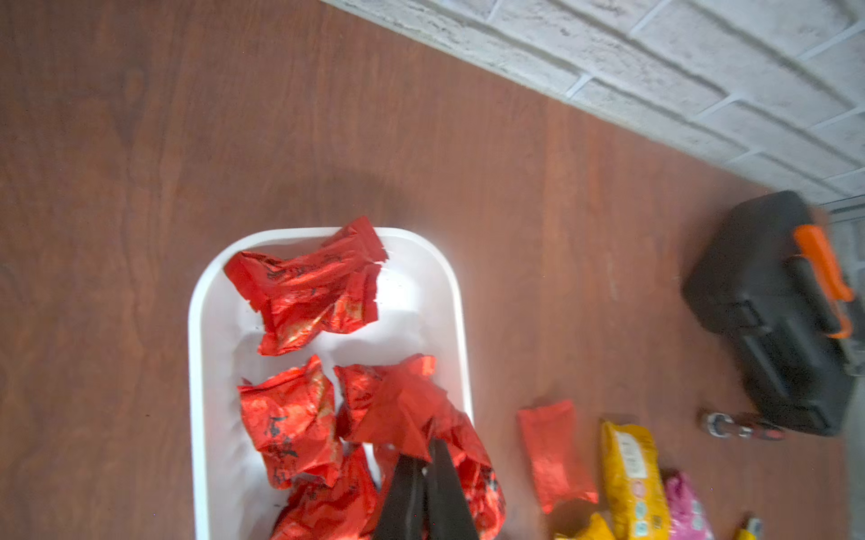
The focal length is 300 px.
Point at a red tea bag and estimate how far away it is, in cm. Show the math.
Location: (286, 407)
Endpoints: (276, 375), (317, 476)
Apparent span = sqrt((317 - 276)^2 + (476 - 375)^2) = 109 px
Physical span ≈ 7.0 cm
Depth = focal length * physical span / apparent span = 300 * 7.0 / 109 = 19.3 cm
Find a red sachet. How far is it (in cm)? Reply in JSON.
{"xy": [548, 424], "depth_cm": 29.0}
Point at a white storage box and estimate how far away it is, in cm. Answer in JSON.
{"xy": [419, 325], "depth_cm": 27.3}
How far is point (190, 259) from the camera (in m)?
0.228
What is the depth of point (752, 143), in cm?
40.2
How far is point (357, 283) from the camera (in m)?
0.208
